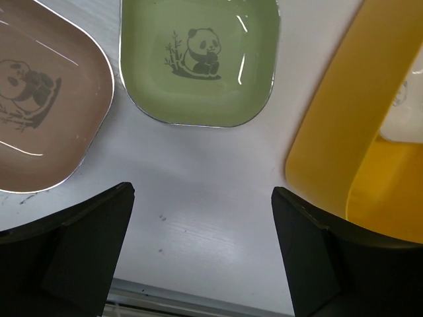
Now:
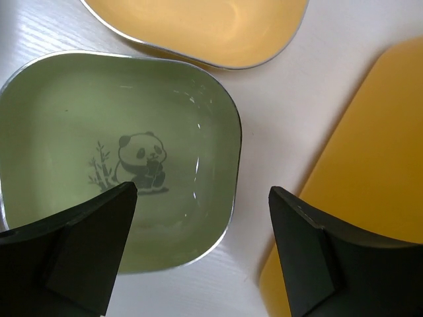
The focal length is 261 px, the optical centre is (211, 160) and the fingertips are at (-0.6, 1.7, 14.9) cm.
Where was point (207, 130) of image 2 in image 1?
[253, 30]
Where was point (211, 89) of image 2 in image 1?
out of view
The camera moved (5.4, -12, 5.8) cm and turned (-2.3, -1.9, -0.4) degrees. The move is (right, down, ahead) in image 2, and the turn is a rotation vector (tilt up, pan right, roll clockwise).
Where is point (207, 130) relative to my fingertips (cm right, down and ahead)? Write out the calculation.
In image 1: (253, 30)
Lens distortion: small
Without the rotation = (253, 30) rotated by (2.3, 1.9, 0.4) degrees = (264, 16)
Shift in y = 16 − 130 = -114 px
Pixels from centre = 16 − 160 = -144 px
Depth = (focal length × move down − pixels from centre × move ahead) / shift = (261 × (-12) − (-144) × 5.8) / (-114) = (-3132 − (-835.2)) / (-114) = -2296.8 / (-114) = 20.1 cm
Right of the camera = (x − centre x) × depth / focal length = (207 − 211) × 20.1 / 261 = -0.3 cm
Down from the camera = (y − centre y) × depth / focal length = (130 − 160) × 20.1 / 261 = -2.3 cm
Offset = (right, down, depth) − fingertips = (-0.3, -2.3, 20.1) − (-0.6, 1.7, 14.9) = (0.3, -4.0, 5.2) cm
If I closed now, would that point be between the fingertips? no
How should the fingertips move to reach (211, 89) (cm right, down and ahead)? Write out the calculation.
In image 1: out of view, so can't triangulate
Depth by eye ≈ 17.2 cm
Right of the camera = (x − centre x) × depth / focal length = (211 − 211) × 17.2 / 261 = 0.0 cm
Down from the camera = (y − centre y) × depth / focal length = (89 − 160) × 17.2 / 261 = -4.7 cm
Offset = (right, down, depth) − fingertips = (0.0, -4.7, 17.2) − (-0.6, 1.7, 14.9) = (0.6, -6.4, 2.3) cm
If I closed now, would that point be between the fingertips? no
